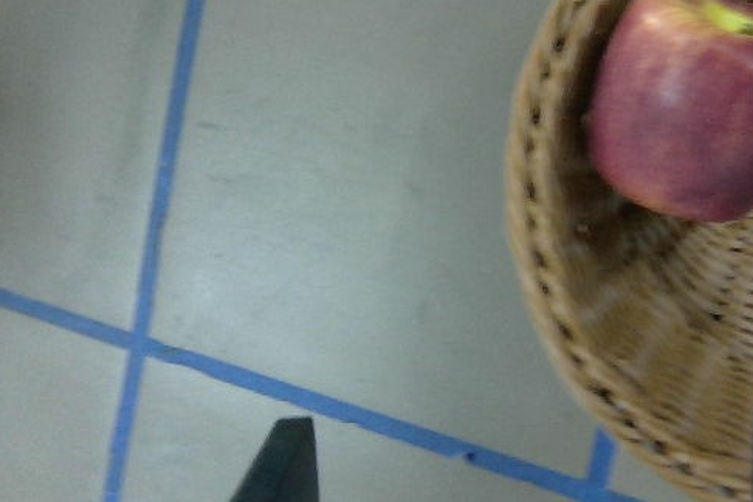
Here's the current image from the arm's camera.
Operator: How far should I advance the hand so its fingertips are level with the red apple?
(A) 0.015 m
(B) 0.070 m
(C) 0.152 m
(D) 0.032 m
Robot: B
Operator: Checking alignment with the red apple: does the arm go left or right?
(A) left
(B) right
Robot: B
